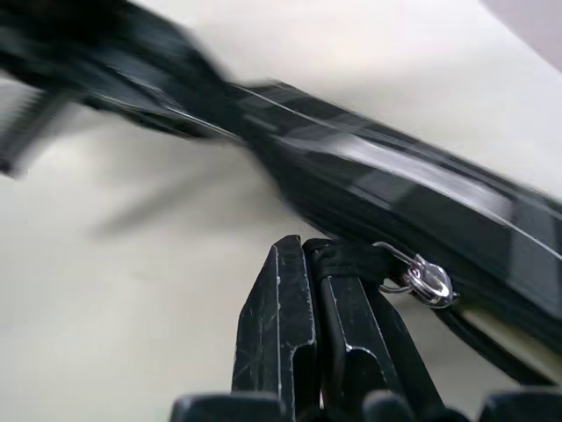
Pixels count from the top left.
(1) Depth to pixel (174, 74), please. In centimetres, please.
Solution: 10.9 centimetres.
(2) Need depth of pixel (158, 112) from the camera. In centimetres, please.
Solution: 11.3 centimetres.
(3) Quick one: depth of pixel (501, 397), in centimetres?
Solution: 5.2 centimetres.
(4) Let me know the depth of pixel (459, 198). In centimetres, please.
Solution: 10.0 centimetres.
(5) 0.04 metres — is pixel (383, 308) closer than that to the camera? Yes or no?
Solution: No.
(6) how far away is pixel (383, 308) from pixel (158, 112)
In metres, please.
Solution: 0.090 metres.
